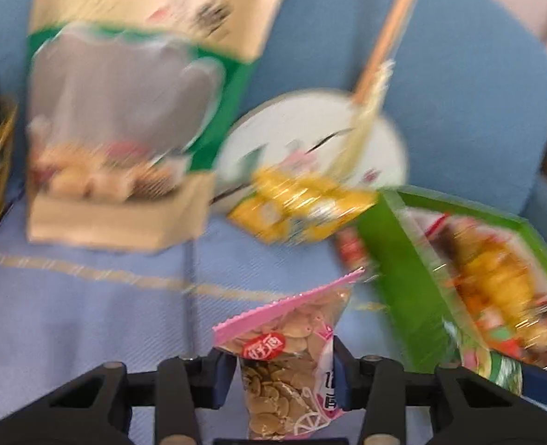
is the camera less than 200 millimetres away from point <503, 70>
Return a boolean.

False

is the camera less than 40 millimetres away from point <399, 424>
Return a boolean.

False

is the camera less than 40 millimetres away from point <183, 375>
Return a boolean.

False

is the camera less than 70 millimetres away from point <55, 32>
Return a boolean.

False

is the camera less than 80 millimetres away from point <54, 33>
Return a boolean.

False

